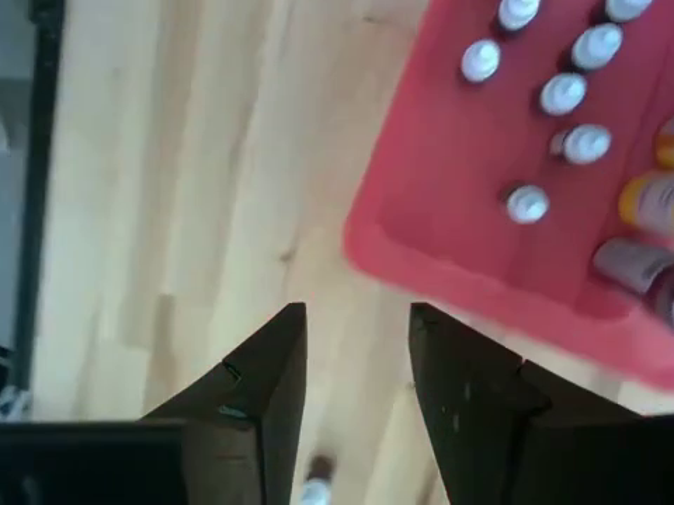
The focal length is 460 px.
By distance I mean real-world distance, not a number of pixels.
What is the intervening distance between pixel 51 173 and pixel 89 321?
11.2 centimetres

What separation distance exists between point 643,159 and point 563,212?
5.0 centimetres

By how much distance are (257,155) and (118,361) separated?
0.19m

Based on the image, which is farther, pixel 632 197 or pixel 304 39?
pixel 304 39

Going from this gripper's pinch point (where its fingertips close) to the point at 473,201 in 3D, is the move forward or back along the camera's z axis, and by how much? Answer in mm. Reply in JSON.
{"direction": "forward", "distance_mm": 169}

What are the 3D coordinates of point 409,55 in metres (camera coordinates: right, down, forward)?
(0.042, -0.116, 0.269)

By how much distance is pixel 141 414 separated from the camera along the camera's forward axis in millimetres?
343

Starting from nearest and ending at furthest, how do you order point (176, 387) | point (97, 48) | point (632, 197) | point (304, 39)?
1. point (632, 197)
2. point (304, 39)
3. point (97, 48)
4. point (176, 387)

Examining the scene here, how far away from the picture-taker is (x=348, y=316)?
30.4cm

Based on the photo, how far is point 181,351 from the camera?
0.33 m

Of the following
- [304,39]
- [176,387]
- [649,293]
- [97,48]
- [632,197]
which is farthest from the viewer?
[176,387]

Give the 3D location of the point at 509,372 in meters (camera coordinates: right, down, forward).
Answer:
(0.027, 0.019, 0.073)

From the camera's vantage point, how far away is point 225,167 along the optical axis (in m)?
0.30

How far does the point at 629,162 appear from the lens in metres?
0.26

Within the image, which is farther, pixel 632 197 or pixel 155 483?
pixel 632 197

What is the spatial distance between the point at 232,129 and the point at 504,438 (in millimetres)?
267

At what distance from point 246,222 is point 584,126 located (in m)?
0.20

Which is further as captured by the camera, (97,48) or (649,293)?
(97,48)

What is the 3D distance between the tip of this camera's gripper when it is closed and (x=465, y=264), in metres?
0.19

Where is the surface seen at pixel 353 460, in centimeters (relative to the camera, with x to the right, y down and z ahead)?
(1.1, 14.7, 32.3)

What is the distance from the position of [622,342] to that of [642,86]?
148 millimetres

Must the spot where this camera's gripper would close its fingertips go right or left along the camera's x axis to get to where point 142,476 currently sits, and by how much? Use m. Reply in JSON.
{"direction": "left", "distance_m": 0.023}

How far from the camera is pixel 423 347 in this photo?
9.9cm

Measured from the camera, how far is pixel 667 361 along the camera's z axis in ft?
0.82

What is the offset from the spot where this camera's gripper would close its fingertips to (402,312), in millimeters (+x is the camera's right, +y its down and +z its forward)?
(35, 20, 189)

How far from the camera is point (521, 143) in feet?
0.88

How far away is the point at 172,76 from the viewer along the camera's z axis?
0.29m
